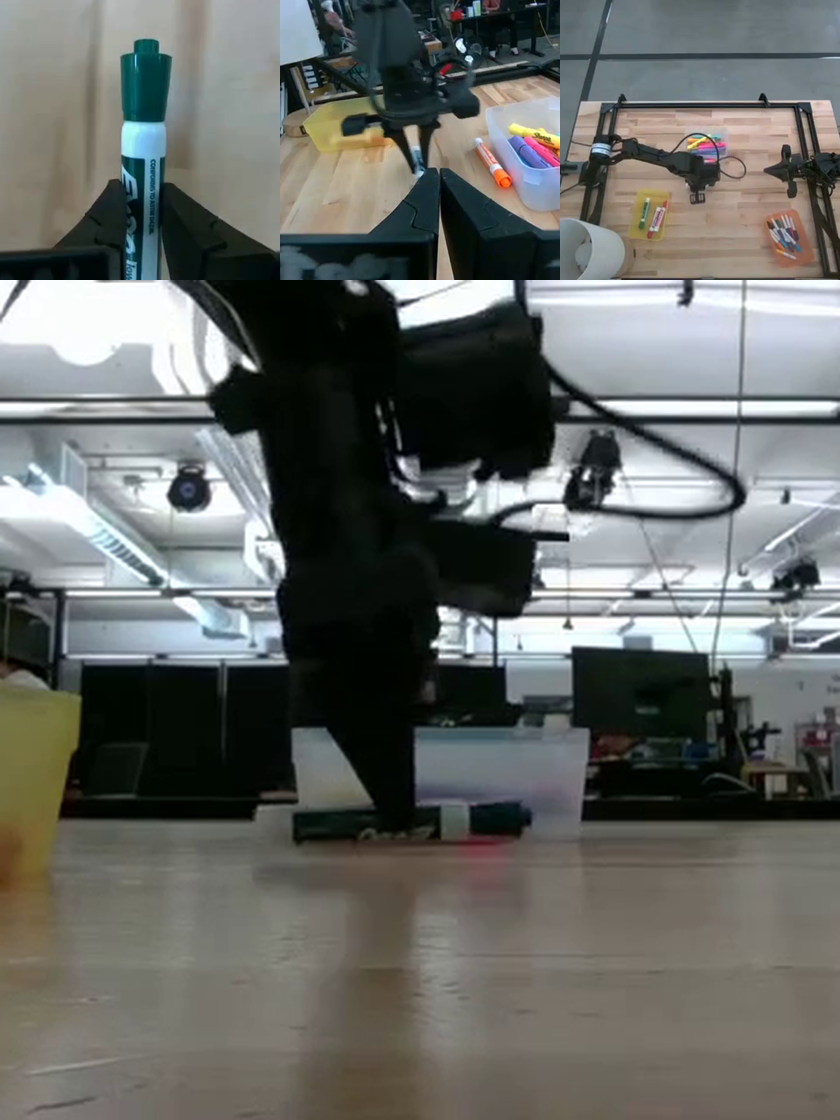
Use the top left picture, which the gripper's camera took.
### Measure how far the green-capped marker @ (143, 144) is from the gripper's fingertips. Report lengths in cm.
2.9

